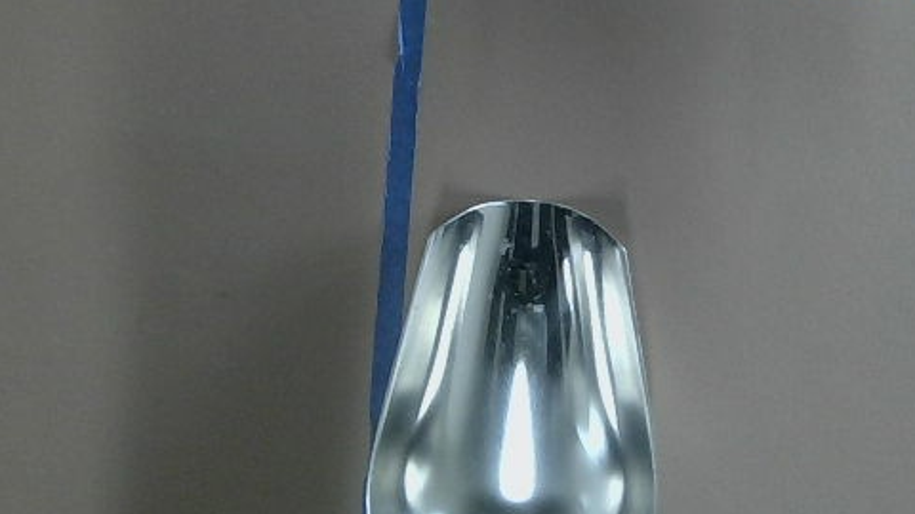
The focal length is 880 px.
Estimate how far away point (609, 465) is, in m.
0.310
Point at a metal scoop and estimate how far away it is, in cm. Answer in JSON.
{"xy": [513, 469], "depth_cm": 31.0}
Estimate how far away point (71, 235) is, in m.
0.330
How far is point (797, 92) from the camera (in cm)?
33.0
